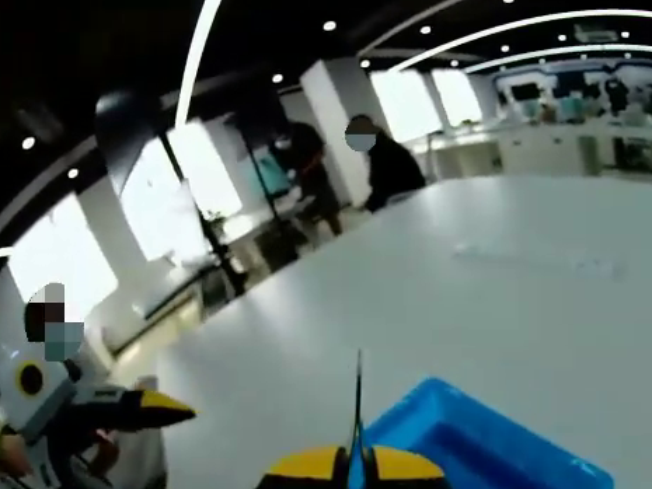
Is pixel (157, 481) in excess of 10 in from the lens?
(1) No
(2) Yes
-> 2
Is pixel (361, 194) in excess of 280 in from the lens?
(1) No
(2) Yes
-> 1
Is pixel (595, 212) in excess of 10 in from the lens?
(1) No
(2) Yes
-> 2
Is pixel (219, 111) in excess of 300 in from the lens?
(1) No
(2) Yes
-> 1
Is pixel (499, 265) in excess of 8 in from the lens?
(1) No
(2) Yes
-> 2
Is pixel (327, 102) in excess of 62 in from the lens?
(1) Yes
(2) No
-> 1
